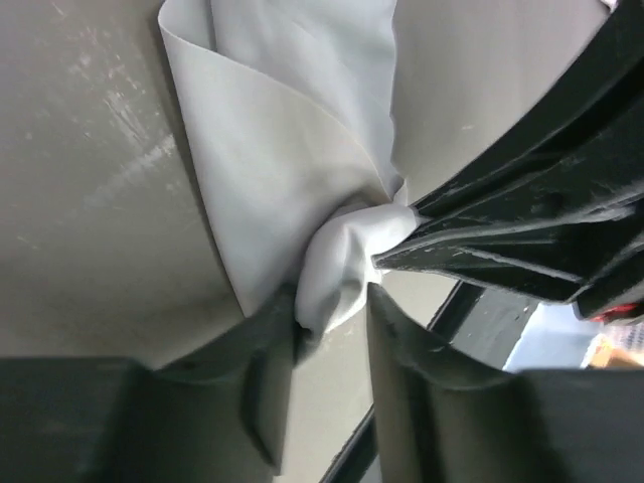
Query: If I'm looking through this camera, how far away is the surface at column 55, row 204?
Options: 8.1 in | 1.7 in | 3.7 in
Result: 3.7 in
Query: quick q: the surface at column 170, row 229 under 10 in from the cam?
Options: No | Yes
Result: Yes
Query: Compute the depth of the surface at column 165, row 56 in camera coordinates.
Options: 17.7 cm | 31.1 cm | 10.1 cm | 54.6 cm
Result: 10.1 cm
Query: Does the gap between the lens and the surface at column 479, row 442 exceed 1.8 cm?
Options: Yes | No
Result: Yes
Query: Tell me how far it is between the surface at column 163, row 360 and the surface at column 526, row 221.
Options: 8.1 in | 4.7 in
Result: 4.7 in
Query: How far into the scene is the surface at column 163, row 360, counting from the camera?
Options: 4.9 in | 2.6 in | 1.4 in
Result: 4.9 in
